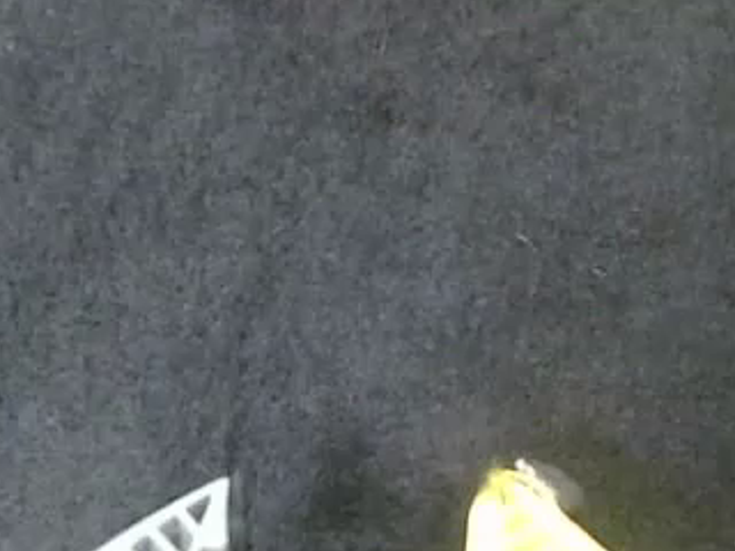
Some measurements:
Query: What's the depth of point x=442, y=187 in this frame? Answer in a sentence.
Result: In this image, the depth of point x=442, y=187 is roughly 5.8 inches.
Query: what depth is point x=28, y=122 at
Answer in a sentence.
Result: In this image, the depth of point x=28, y=122 is roughly 5.8 inches.
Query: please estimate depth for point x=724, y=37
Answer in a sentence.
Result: From the look of it, point x=724, y=37 is 6.0 inches from the camera.
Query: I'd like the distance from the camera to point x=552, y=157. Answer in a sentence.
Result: From the viewpoint of this photo, point x=552, y=157 is 5.8 inches away.
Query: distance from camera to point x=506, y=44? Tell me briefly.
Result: Looking through the camera, point x=506, y=44 is about 5.9 inches away.
